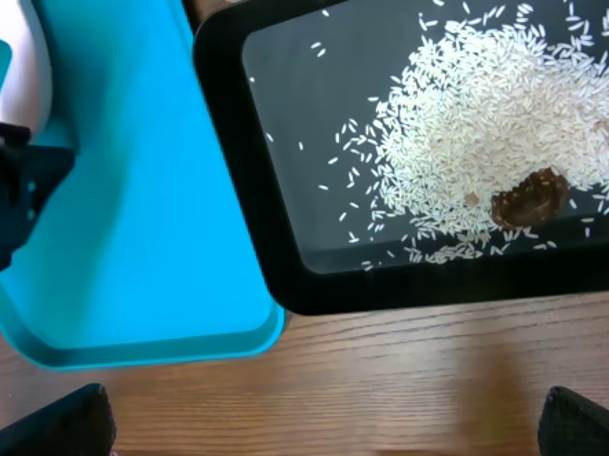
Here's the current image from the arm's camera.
### Measure the sideways offset of the teal tray at pixel [130, 288] from the jaws.
166 mm left.

### How much farther forward along the approach axis is the teal tray at pixel [130, 288] than the fingertips?
255 mm.

